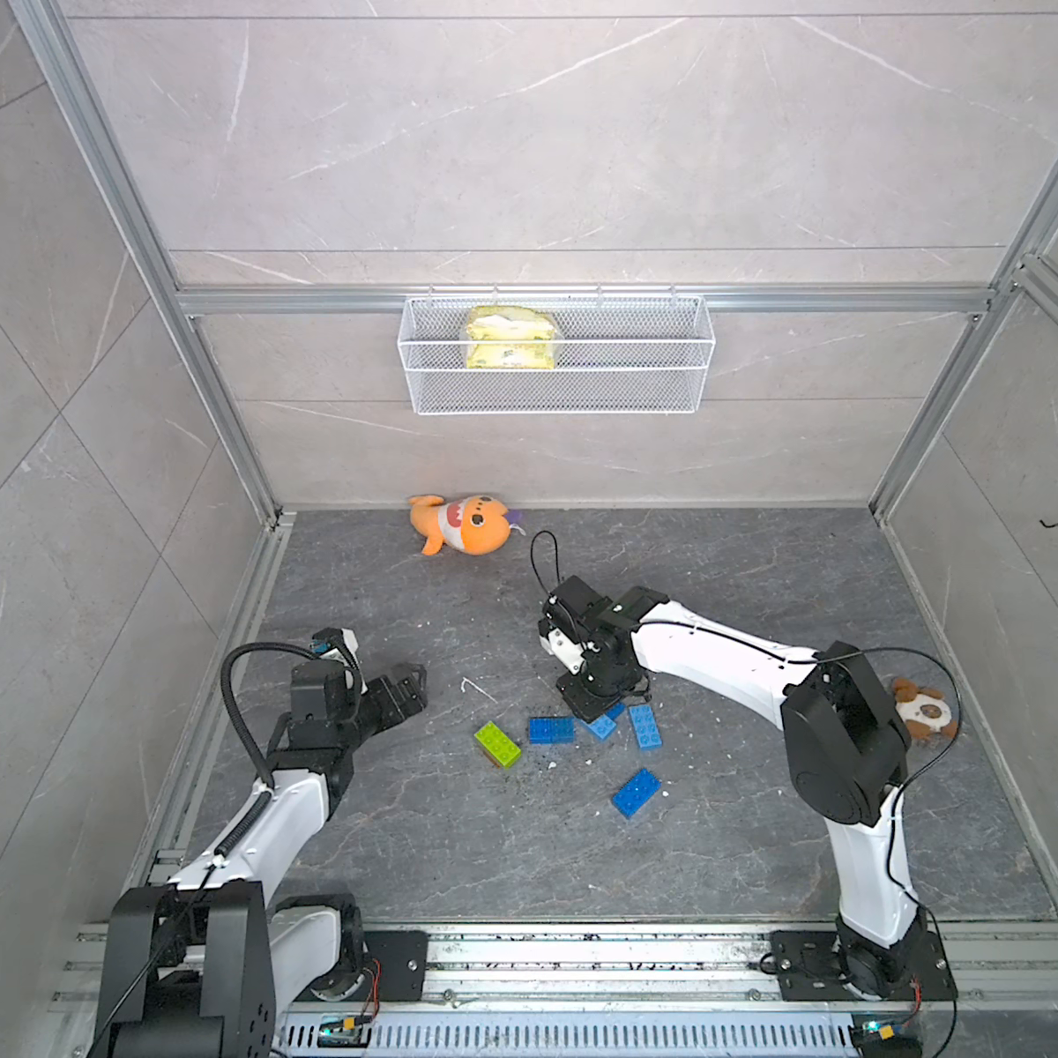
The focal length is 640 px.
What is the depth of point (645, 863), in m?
0.829
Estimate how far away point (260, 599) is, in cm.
112.8
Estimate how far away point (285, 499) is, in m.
1.262
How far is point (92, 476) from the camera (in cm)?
79.8
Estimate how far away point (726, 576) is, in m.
1.133
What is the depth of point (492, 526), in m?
1.109
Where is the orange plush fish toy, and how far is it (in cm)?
(478, 525), 108.3 cm
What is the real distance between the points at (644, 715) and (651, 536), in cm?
37.2
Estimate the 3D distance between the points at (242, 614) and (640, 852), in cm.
78.0
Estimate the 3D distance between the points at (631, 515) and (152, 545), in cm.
79.4
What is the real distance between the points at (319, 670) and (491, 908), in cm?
37.5
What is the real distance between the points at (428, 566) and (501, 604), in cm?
15.6
